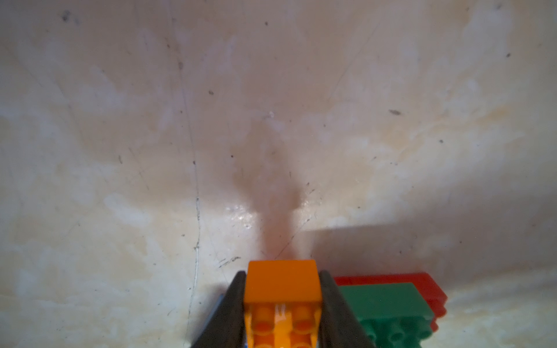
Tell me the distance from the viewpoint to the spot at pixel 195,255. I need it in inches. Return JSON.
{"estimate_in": 5.0}

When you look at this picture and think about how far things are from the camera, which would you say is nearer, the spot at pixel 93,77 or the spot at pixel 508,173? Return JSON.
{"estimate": "spot at pixel 93,77"}

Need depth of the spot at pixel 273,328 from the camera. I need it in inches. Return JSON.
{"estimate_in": 3.0}

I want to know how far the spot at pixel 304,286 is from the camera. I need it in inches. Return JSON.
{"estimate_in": 3.2}

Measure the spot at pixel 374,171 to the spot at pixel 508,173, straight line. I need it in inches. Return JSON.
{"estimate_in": 3.5}

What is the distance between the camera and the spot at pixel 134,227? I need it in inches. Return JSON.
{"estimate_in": 4.5}

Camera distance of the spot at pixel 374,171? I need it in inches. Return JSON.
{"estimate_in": 4.5}

